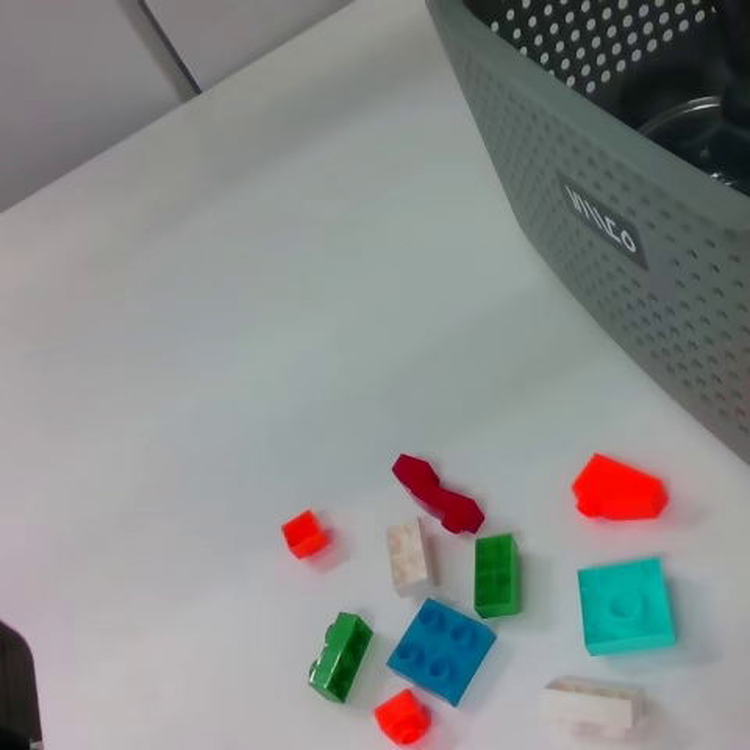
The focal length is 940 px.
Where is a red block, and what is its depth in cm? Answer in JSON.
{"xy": [614, 491], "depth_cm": 37.3}
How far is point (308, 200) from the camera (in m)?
0.607
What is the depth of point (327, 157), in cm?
63.1
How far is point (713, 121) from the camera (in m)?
0.467
